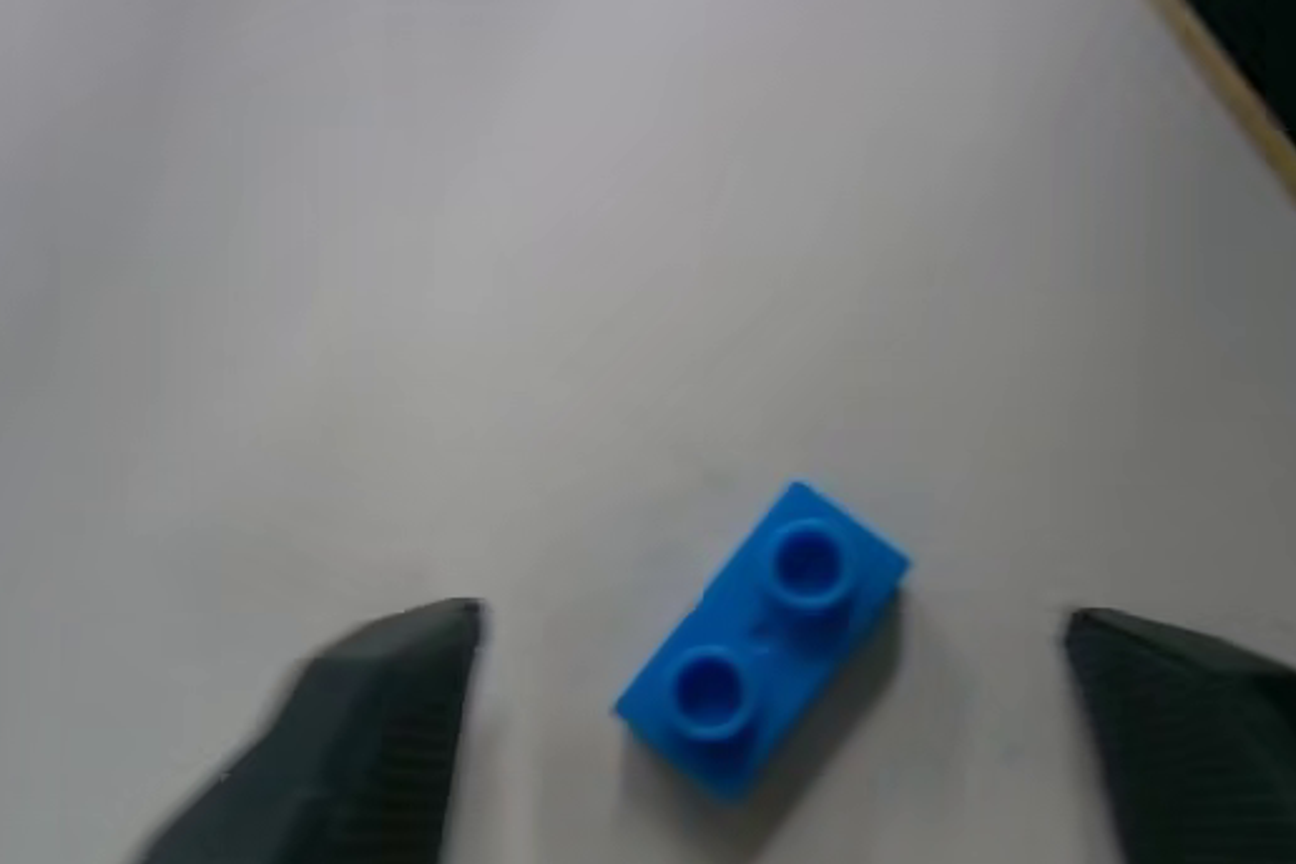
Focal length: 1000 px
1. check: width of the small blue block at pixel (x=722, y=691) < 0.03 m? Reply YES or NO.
YES
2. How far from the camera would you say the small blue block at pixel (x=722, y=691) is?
Close to 10.5 cm.
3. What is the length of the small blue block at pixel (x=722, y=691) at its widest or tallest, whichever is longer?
That's around 3.2 cm.
